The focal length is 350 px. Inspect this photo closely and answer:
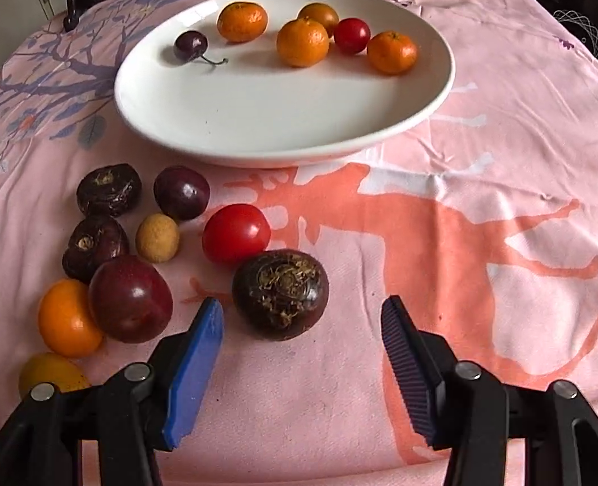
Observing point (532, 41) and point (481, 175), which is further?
point (532, 41)

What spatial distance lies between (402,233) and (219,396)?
119 millimetres

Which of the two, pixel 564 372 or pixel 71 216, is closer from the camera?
pixel 564 372

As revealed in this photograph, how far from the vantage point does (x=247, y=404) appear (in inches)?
5.42

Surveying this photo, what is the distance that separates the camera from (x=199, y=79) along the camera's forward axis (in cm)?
24.7

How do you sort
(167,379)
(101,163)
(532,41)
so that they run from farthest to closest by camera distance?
(532,41) > (101,163) > (167,379)

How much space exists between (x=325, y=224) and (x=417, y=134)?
9.2cm

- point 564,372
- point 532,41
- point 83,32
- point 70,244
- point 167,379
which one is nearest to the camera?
point 167,379

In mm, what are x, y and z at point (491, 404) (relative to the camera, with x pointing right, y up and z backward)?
(42, -37, -63)

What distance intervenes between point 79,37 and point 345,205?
0.47 metres

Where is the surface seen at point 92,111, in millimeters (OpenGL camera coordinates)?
(-182, 112, -251)

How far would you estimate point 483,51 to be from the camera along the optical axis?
26.5 cm

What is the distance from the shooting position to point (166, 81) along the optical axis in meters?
0.24

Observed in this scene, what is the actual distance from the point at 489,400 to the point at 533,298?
0.369 feet

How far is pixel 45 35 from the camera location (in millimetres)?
396

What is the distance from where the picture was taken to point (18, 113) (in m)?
0.27

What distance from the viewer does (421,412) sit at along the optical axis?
77 mm

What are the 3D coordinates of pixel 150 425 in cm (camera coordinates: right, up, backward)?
(-3.4, -4.3, -6.7)

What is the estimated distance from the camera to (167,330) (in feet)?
0.51

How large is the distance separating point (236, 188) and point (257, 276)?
7.1 centimetres

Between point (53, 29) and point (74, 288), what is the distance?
22.30 inches

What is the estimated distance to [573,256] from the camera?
0.505 ft

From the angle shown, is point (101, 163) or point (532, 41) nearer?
point (101, 163)
